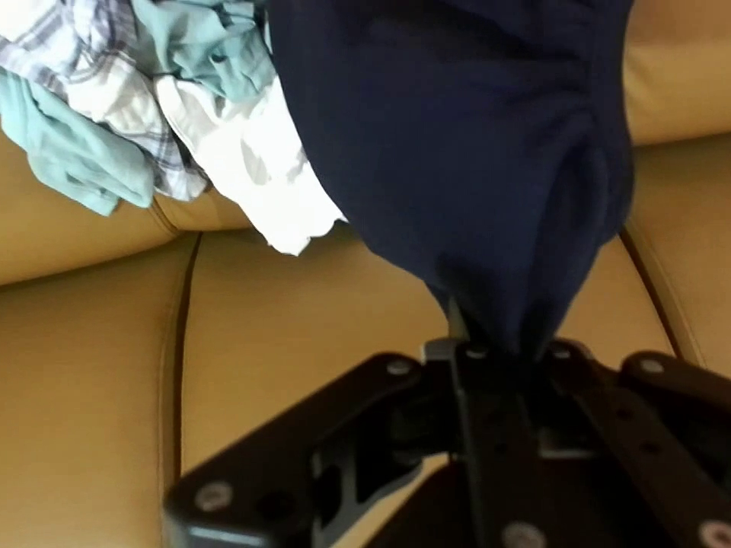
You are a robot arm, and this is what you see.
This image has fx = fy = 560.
<question>Determine the distance from the point at (373, 399) to the point at (194, 508). Answer in cm. Tell me briefly.</question>
<answer>About 3.9 cm.</answer>
<question>Quick check: how far is the point at (461, 251) from the point at (205, 188), in cm? Tell me briefly.</question>
<answer>Best guess: 57.4 cm.</answer>
<question>Which is at a greater distance from the camera, the point at (461, 251) or the point at (373, 399)? Tell me briefly.</question>
<answer>The point at (461, 251) is deeper.</answer>
<question>depth of the point at (205, 188)
Answer in cm. Tell me briefly.</question>
<answer>Roughly 66.1 cm.</answer>
<question>Distance, the point at (14, 352) to the point at (435, 255), in cm? Tell me briefly.</question>
<answer>They're about 72.3 cm apart.</answer>
